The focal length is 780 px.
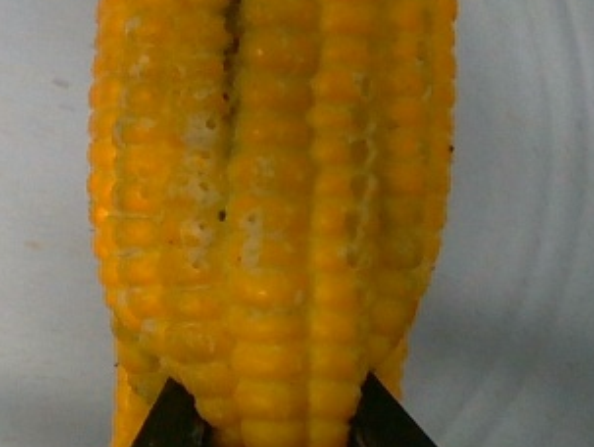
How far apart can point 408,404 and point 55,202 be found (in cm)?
8.1

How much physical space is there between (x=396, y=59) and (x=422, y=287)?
0.026 m

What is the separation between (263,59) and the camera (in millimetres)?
84

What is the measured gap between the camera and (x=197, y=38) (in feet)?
0.277

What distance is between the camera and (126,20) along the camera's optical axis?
0.285 ft

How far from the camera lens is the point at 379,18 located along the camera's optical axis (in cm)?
8.7

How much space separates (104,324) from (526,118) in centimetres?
9.4

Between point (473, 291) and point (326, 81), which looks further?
point (473, 291)

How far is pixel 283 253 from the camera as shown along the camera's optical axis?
8.2cm

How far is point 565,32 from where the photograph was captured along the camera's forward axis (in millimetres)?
163

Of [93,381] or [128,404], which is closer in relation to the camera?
[128,404]

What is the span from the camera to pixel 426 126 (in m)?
0.090

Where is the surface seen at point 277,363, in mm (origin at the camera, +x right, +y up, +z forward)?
(-2, -15, 82)

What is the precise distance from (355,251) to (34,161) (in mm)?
84

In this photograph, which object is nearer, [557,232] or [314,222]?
[314,222]

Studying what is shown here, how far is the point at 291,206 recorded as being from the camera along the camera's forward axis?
83mm

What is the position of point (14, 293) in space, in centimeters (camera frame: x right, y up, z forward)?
(-5.4, -1.3, 14.4)

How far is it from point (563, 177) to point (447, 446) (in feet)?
0.191

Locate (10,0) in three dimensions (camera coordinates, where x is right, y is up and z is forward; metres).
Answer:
(-0.055, 0.043, 0.144)

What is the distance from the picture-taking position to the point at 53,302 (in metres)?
0.146
